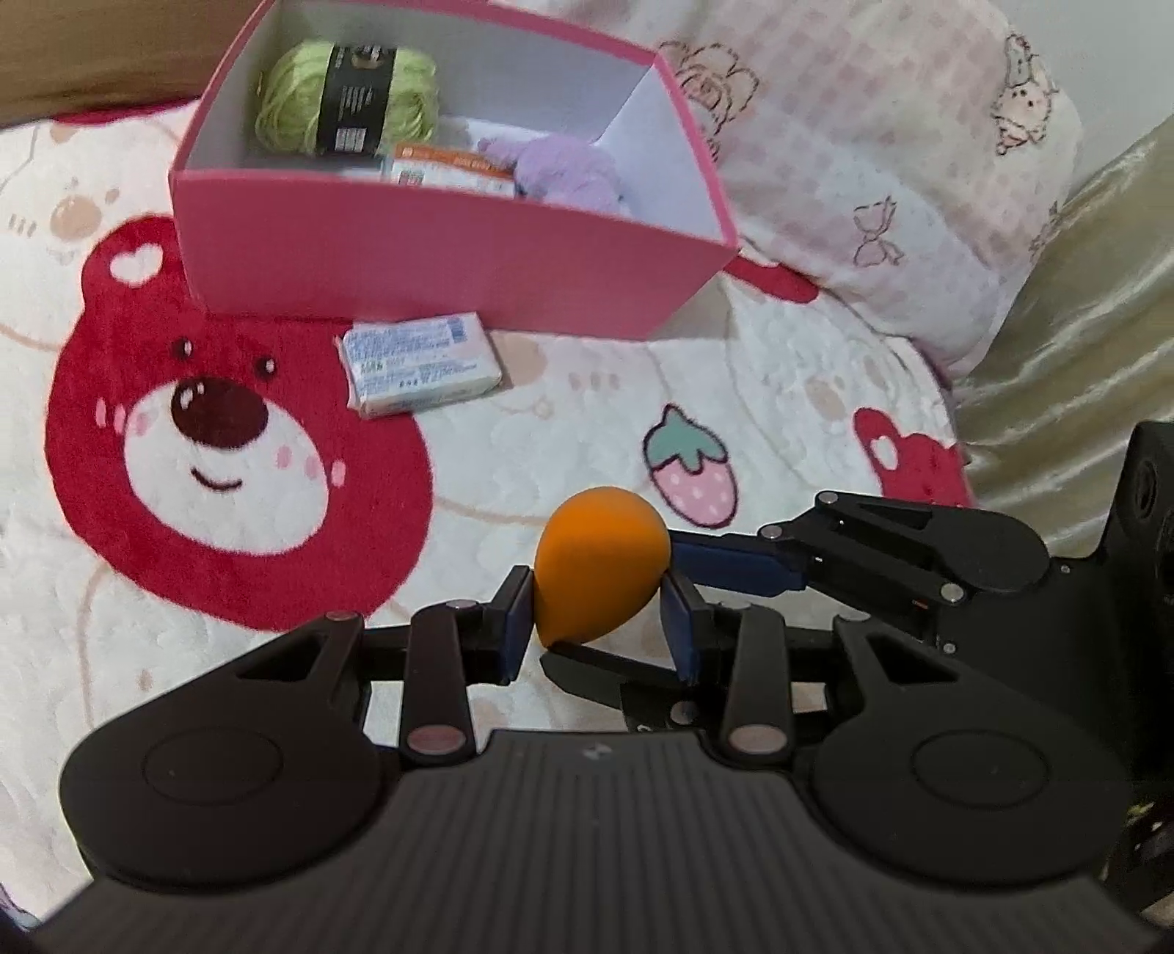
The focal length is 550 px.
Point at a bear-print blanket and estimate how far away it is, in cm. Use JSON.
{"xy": [221, 456], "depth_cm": 22.1}
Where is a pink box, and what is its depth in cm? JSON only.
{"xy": [441, 250], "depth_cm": 24.0}
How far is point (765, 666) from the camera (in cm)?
7.8
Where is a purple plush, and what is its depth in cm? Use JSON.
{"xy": [566, 173], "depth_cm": 31.1}
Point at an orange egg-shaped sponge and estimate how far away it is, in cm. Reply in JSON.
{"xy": [599, 562], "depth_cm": 14.6}
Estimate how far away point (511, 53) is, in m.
0.316
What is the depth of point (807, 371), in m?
0.430
